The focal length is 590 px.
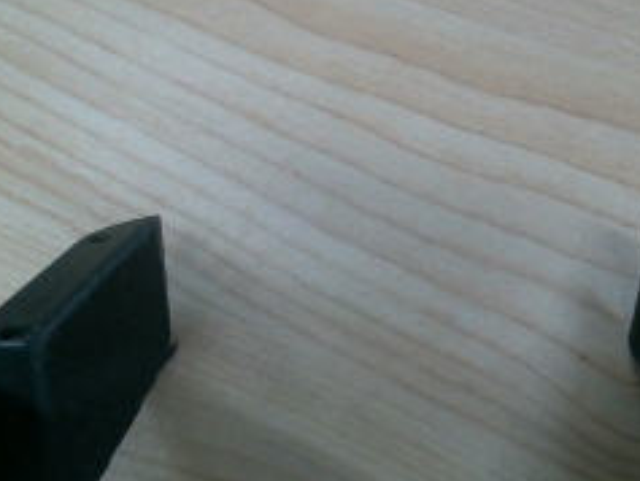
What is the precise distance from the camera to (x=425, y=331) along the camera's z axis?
121 millimetres

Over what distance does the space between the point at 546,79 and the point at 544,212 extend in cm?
3.2

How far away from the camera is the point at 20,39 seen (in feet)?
0.477

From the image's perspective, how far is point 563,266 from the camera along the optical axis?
12.2 cm

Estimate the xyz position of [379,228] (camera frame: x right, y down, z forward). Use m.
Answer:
(0.013, -0.003, 0.127)

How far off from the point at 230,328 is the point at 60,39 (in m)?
0.084

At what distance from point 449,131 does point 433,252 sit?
0.029 meters

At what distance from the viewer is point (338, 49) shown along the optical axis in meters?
0.139

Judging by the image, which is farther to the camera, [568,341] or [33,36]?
[33,36]

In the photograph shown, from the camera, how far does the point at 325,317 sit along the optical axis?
12.3 centimetres

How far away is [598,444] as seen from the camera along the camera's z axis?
4.49 inches

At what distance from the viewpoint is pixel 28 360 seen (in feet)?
0.202

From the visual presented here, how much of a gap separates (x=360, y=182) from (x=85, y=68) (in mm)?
72

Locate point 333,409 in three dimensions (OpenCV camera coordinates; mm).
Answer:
(3, 34, 119)

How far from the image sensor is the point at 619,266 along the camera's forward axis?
12.2cm

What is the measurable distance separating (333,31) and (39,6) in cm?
7.4

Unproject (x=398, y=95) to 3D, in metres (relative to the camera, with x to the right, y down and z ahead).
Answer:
(0.018, -0.033, 0.134)

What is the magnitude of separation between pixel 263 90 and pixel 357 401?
7.2cm

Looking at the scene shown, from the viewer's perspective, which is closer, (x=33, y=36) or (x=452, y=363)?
(x=452, y=363)

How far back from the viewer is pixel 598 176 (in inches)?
4.98
